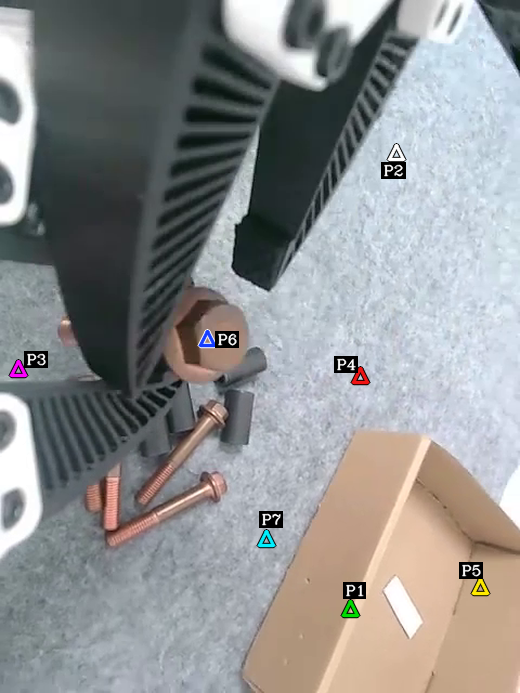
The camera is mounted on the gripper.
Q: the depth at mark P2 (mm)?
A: 437mm
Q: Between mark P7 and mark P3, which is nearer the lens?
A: mark P3
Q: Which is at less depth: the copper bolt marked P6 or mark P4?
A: the copper bolt marked P6
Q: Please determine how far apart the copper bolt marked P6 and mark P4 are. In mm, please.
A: 298mm
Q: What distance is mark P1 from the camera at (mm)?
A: 282mm
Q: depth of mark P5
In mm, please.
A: 419mm
